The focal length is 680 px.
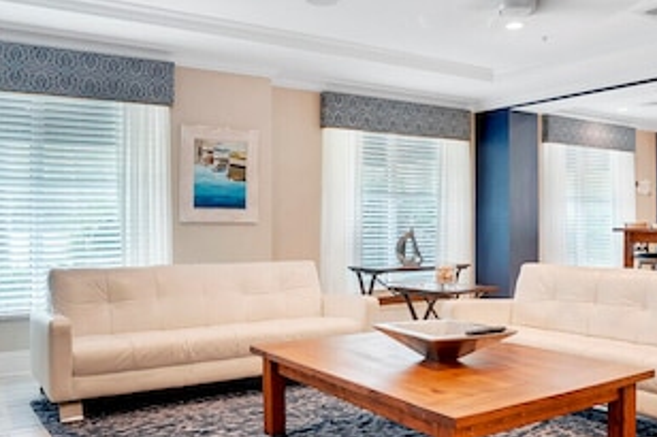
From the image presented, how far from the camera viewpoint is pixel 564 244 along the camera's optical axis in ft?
27.0

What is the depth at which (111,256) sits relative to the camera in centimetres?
522

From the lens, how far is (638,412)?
3.34 metres

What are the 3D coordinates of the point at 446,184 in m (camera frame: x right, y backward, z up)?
(1.29, -7.40, 0.37)

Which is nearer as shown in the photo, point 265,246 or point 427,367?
point 427,367

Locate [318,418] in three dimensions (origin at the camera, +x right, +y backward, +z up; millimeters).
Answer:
(-54, -3707, -1115)

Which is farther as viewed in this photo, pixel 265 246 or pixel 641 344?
pixel 265 246

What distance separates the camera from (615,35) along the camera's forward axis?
5.44 meters

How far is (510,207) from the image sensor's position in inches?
289

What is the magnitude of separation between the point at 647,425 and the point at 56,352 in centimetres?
322

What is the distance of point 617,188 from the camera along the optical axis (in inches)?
357

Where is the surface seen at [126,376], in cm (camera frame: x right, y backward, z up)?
(-116, -384, -91)

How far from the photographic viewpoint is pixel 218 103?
225 inches

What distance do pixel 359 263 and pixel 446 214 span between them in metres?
1.31

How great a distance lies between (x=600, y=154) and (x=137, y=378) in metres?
7.03

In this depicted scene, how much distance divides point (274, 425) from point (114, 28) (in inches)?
121

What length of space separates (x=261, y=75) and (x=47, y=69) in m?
1.80

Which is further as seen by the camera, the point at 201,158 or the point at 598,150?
the point at 598,150

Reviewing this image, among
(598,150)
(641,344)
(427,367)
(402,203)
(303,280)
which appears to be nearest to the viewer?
(427,367)

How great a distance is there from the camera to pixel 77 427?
11.8ft

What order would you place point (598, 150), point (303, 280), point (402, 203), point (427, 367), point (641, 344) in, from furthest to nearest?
1. point (598, 150)
2. point (402, 203)
3. point (303, 280)
4. point (641, 344)
5. point (427, 367)

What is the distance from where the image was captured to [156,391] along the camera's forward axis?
4.19 meters

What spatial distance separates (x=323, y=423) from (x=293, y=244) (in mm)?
2869
